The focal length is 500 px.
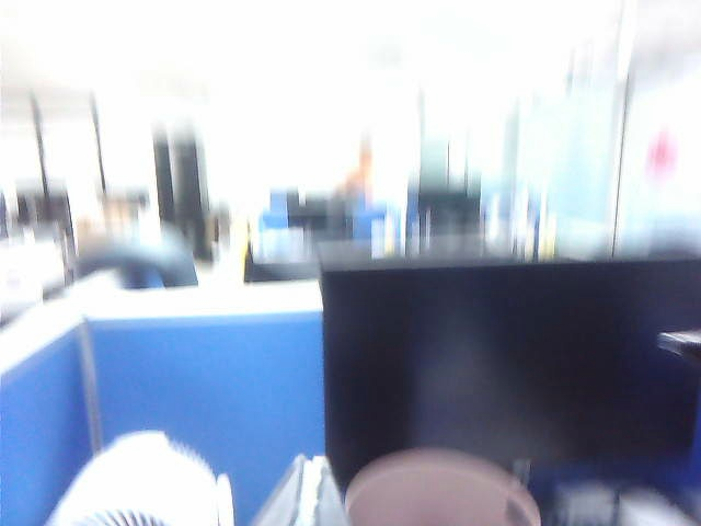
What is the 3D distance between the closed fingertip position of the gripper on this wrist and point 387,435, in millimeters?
696

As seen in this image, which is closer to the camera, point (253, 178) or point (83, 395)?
point (83, 395)

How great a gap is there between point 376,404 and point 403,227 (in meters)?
2.612

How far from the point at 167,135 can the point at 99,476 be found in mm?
3181

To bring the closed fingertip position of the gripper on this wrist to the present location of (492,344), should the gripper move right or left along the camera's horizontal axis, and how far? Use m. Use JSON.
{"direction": "right", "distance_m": 0.208}

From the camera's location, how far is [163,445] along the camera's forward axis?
28.68 inches

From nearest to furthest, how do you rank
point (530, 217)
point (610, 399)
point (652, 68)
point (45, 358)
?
point (45, 358) → point (610, 399) → point (652, 68) → point (530, 217)

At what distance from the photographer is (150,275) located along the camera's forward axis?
1135 millimetres

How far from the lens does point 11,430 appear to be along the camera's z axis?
0.582 meters

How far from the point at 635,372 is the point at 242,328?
0.641 metres

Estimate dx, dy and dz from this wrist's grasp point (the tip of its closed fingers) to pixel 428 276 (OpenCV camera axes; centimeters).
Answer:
(10.8, -2.0, 61.8)

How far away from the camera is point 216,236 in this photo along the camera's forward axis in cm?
356.8

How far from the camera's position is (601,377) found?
78.5 cm

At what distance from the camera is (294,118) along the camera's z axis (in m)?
3.472

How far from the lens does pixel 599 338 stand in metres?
0.770

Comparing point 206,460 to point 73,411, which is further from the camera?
point 206,460

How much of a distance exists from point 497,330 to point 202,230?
122.80 inches

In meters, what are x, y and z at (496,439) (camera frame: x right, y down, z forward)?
(0.214, 0.274, 0.780)

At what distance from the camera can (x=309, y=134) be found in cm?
349.0

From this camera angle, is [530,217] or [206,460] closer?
[206,460]

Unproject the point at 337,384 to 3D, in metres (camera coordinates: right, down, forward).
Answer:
(-0.032, 0.175, 0.727)

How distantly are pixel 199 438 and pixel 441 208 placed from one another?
2633 mm

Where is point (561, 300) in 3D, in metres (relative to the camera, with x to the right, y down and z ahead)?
(0.303, 0.055, 0.749)

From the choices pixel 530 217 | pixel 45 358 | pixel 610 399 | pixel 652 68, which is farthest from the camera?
pixel 530 217

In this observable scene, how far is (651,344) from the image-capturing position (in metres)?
0.786

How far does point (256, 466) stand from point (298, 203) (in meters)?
2.501

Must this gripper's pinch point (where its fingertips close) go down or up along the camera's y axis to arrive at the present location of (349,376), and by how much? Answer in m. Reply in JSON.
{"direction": "down", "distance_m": 0.126}
